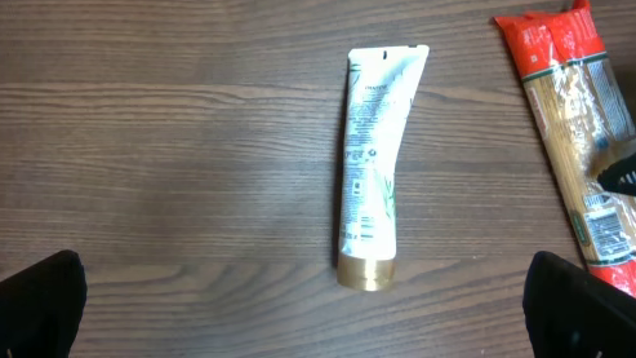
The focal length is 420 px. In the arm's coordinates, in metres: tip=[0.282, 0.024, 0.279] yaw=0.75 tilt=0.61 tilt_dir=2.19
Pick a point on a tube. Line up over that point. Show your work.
Tube: at (386, 67)
Where the gripper would land: (267, 212)
Gap right in the image ≈ 0.102 m
Gap up in the image ≈ 0.127 m
Image right, in the arm's axes = (cos(yaw), sin(yaw)) = (cos(0.75), sin(0.75)) = (0.732, 0.682)
Image up, in the arm's axes = (-sin(yaw), cos(yaw)) = (-0.682, 0.732)
Move = gap right × image right + gap up × image up = 0.102 × (0.732, 0.682) + 0.127 × (-0.682, 0.732) = (-0.012, 0.163) m
Goal = tip + move = (0.282, 0.024) + (-0.012, 0.163) = (0.270, 0.187) m
Distance to move = √((-0.012)² + 0.163²) = 0.163 m
Already lined up (within 0.02 m)? 0.163 ≥ 0.02, so no
